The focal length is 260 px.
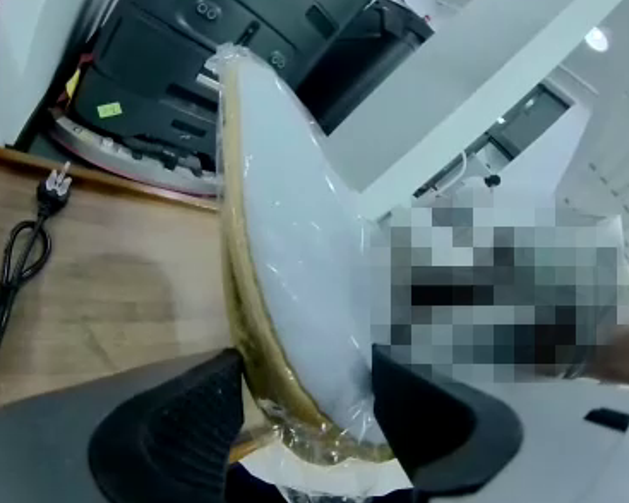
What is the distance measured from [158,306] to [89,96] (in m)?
0.605

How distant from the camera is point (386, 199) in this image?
0.734m

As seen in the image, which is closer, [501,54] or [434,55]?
[501,54]

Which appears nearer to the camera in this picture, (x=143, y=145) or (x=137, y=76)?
(x=137, y=76)

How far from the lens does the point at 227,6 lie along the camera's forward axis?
403mm

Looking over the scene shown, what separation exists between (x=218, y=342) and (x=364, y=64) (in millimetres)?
1002

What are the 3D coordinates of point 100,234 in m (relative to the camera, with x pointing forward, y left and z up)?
(0.208, 0.209, 0.013)

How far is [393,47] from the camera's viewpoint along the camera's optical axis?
0.746m

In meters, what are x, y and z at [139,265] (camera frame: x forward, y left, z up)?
(0.227, 0.173, -0.016)

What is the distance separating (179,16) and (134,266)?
54.7 cm

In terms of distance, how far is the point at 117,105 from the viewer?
1.558 feet

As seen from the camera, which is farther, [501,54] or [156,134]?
[156,134]

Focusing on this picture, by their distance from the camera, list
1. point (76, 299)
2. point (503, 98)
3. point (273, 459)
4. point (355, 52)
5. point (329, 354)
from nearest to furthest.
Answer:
point (329, 354) < point (76, 299) < point (273, 459) < point (503, 98) < point (355, 52)

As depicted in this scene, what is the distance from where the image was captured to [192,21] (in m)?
0.402

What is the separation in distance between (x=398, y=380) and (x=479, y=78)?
703 millimetres

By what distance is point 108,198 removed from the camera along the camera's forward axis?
228mm

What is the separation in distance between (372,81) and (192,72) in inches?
25.26

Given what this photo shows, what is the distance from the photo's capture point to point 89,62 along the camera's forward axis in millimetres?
396

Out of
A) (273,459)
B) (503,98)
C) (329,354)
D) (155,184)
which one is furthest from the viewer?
(155,184)

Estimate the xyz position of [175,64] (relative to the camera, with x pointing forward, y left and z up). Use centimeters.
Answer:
(46.3, 32.2, 42.7)

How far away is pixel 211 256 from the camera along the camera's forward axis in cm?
30.1

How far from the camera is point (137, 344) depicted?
0.193m

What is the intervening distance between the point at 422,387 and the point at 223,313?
24.4 centimetres
